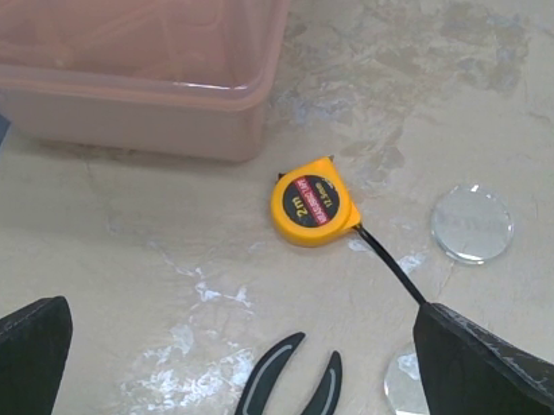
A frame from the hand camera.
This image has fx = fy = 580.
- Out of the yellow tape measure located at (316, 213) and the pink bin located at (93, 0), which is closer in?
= pink bin
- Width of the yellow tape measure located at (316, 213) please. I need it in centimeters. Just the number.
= 5.6
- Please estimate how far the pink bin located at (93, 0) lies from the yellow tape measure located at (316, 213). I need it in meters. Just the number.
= 0.202
